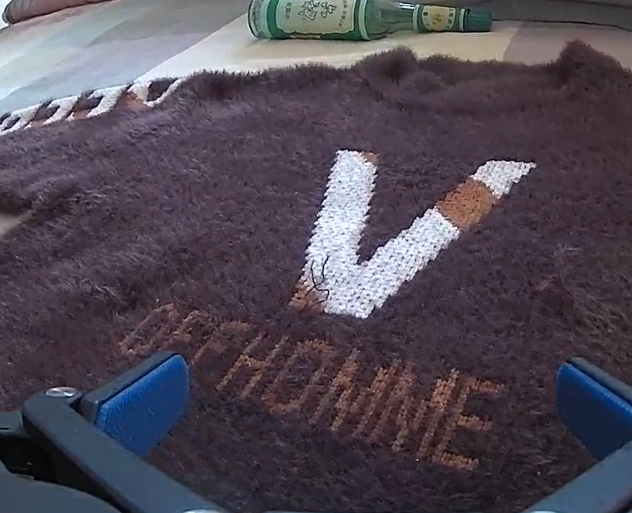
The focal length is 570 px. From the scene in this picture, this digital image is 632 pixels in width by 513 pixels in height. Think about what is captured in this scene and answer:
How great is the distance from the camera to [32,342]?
23.3 centimetres

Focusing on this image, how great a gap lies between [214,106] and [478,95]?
0.19m

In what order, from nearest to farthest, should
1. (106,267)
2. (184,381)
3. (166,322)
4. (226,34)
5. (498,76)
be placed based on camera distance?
(184,381) < (166,322) < (106,267) < (498,76) < (226,34)

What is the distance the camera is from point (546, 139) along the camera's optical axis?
282 mm

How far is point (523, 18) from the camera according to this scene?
47.7cm

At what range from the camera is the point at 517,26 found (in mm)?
469

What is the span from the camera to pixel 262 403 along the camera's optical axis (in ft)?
0.61

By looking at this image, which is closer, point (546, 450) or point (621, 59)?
point (546, 450)

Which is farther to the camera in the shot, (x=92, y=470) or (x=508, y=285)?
(x=508, y=285)

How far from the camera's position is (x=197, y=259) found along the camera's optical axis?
259 millimetres

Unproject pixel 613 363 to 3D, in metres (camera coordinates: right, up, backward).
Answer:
(0.095, -0.036, -0.165)

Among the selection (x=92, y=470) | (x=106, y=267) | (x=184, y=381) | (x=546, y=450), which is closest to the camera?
(x=92, y=470)

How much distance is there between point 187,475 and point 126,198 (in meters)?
0.20

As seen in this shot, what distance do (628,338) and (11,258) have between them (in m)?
0.30

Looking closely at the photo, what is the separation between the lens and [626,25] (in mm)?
426

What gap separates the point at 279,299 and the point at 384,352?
0.05m

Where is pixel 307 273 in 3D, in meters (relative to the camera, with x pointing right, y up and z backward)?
(-0.004, -0.007, -0.236)

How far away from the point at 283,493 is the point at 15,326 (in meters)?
0.16

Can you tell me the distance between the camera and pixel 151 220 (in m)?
0.30

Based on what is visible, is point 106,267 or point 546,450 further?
point 106,267

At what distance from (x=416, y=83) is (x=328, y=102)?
0.06 meters

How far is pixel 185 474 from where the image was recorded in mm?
168

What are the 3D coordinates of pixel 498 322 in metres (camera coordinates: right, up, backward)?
(0.062, -0.023, -0.191)
